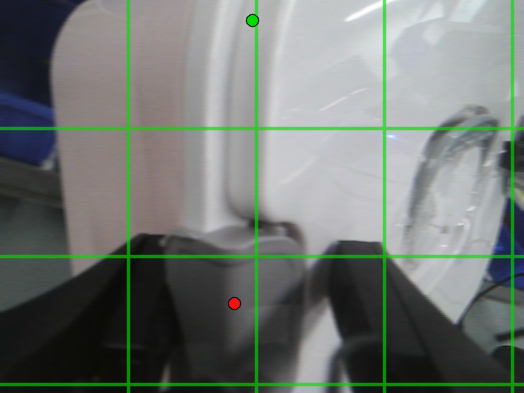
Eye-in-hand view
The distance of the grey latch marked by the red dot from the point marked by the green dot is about 6.0 cm.
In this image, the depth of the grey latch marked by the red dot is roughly 8.9 cm.
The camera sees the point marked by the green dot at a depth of 8.2 cm.
